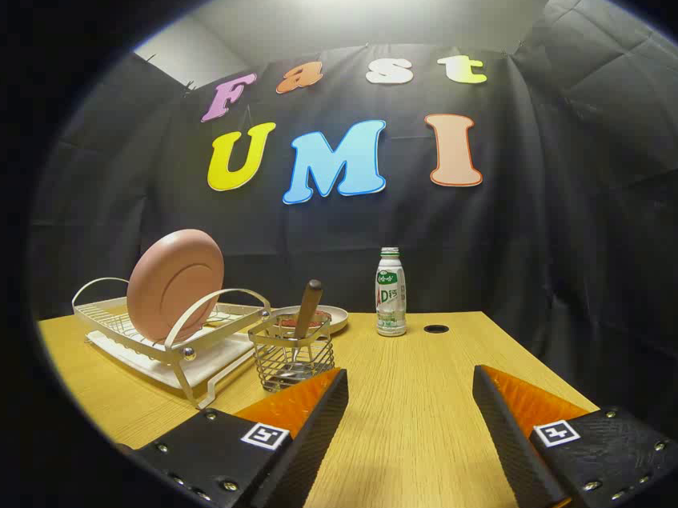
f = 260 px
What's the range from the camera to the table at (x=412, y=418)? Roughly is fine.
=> That's 0.19 meters.
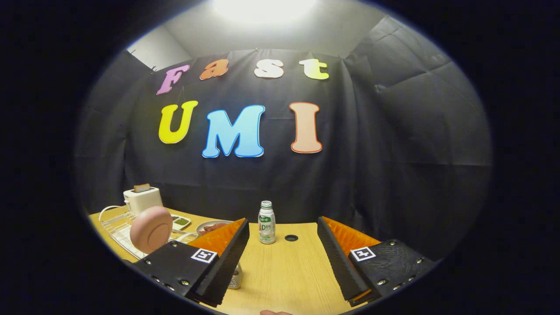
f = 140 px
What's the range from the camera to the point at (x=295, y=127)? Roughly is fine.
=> That's 0.70 meters.
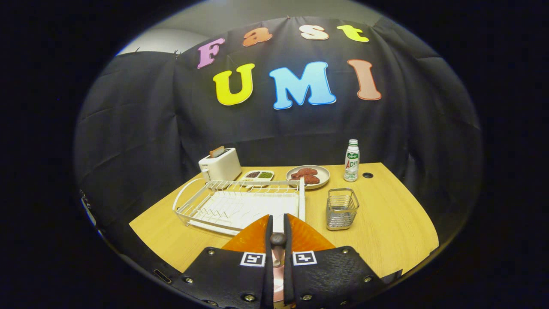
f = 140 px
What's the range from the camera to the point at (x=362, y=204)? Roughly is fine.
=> That's 0.40 meters.
